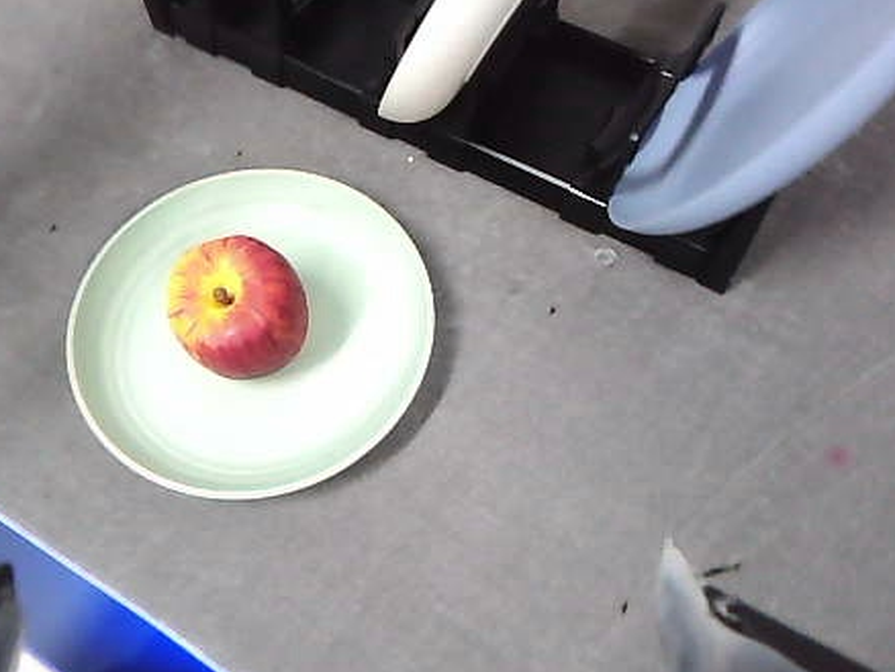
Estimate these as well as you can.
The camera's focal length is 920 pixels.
Which one would be too big for the other's tight-fitting case, the apple at pixel column 240, row 313 or the plate at pixel column 207, row 436? the plate
Comparing the plate at pixel column 207, row 436 with the apple at pixel column 240, row 313, is it an error to call the plate at pixel column 207, row 436 the smaller one? yes
